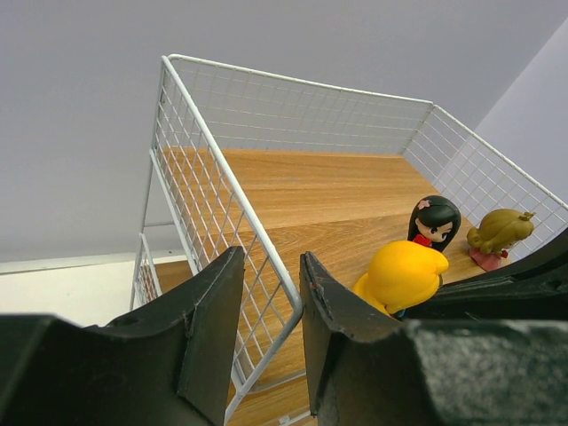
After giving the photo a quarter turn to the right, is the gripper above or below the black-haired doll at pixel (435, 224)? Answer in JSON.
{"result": "above"}

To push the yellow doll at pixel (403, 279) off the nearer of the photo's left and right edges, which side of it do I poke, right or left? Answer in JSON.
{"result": "left"}

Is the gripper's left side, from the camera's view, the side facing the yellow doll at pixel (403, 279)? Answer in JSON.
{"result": "no"}

